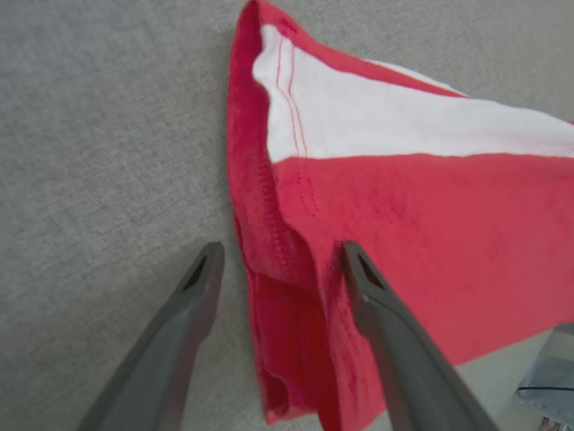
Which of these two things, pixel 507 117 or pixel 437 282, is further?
pixel 507 117

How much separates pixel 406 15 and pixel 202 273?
0.605 feet

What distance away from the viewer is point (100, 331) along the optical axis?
9.2 centimetres

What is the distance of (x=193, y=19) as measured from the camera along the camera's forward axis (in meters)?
0.114

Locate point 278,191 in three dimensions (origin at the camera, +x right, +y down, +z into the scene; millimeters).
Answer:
(-3, -9, 110)

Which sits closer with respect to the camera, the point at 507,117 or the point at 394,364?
the point at 394,364

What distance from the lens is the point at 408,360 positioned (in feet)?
0.204

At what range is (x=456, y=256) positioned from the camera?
15.7 centimetres

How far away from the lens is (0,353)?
7.9 cm

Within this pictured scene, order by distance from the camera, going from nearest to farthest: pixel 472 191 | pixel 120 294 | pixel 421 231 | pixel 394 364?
pixel 394 364 < pixel 120 294 < pixel 421 231 < pixel 472 191

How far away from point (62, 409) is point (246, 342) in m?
0.062

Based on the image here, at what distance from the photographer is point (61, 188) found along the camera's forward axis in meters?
0.090

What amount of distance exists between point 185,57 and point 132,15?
21 mm

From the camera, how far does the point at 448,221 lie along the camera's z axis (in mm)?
156

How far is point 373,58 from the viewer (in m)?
0.156

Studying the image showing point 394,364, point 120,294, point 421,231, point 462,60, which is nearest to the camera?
point 394,364

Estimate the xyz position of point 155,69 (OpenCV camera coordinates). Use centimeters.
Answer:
(-4.7, -5.2, 10.6)

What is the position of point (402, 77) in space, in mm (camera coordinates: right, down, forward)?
(57, -68, 147)

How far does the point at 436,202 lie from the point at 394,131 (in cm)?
4.4

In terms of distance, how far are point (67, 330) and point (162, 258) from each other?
0.035 meters

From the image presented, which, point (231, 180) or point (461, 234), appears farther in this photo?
point (461, 234)

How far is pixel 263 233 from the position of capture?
0.355 feet

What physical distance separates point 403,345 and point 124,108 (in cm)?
11.1
